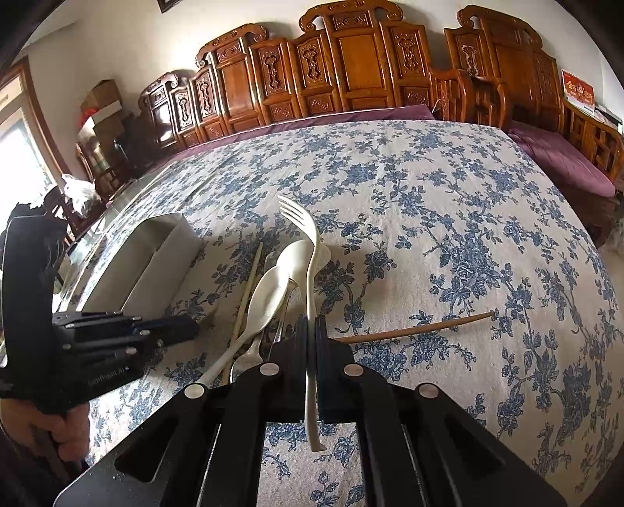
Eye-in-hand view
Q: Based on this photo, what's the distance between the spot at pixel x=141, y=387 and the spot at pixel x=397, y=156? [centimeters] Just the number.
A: 48.1
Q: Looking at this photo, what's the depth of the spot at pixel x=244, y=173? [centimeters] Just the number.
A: 44.7
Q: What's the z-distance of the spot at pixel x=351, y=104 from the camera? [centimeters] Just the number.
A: 99.1
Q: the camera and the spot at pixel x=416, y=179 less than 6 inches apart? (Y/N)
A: N.
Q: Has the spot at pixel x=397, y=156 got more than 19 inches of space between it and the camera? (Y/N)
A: N.
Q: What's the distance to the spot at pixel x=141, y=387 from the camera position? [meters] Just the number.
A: 0.181
